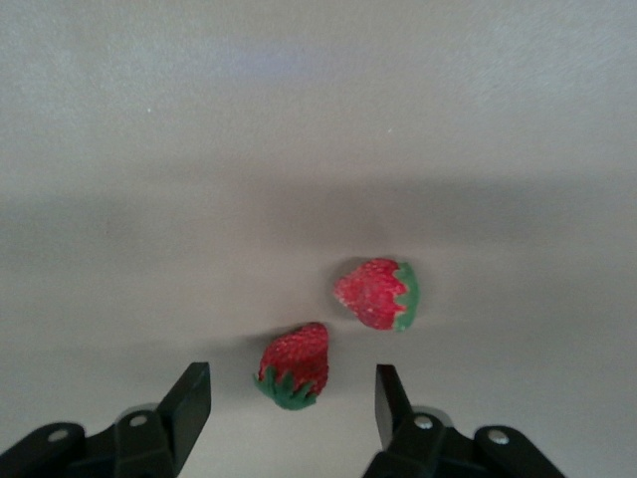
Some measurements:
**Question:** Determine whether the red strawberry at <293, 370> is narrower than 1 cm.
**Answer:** no

